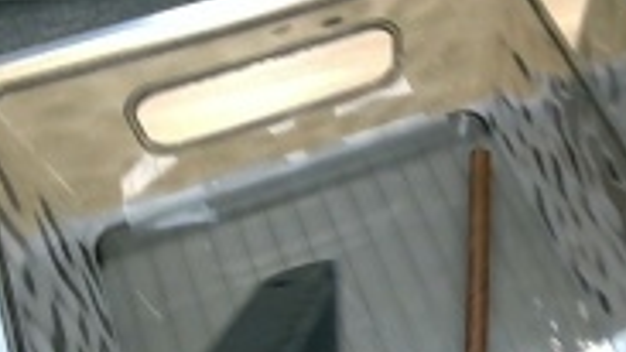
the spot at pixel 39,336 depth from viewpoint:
19 centimeters
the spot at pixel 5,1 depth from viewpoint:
134 centimeters
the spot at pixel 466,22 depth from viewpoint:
24 centimeters
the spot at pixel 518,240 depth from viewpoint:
25 centimeters
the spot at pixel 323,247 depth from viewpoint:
26 centimeters
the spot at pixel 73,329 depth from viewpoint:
22 centimeters
